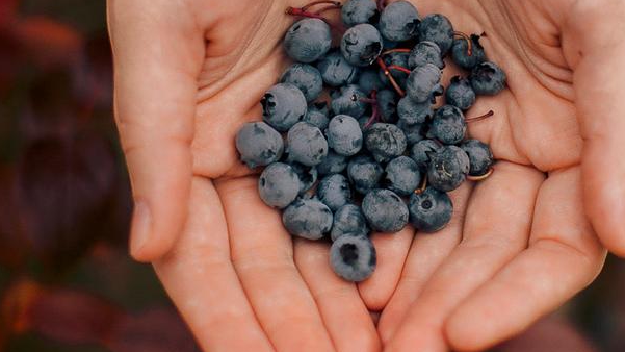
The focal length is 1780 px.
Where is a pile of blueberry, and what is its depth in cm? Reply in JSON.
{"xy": [369, 126], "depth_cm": 47.7}
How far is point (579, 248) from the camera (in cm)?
42.0
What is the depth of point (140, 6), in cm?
42.0
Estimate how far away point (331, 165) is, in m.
0.462
